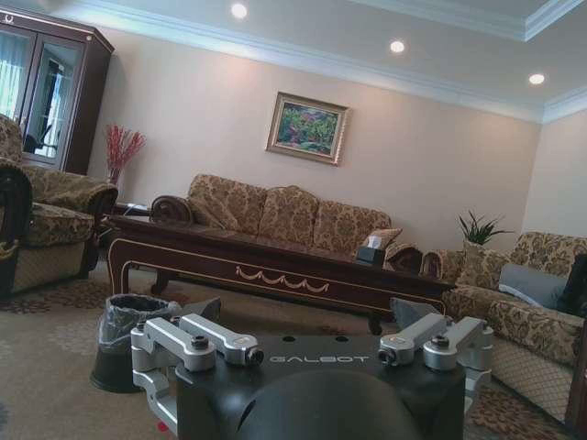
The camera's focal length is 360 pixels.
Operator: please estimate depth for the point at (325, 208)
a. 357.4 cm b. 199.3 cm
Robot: a
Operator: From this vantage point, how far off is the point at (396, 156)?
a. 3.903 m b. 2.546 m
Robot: a
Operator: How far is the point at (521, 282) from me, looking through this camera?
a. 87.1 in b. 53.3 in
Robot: a
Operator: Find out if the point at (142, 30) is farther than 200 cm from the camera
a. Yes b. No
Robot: a
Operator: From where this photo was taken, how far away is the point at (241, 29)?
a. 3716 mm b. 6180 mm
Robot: a
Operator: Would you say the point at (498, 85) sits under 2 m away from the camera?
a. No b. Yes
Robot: a
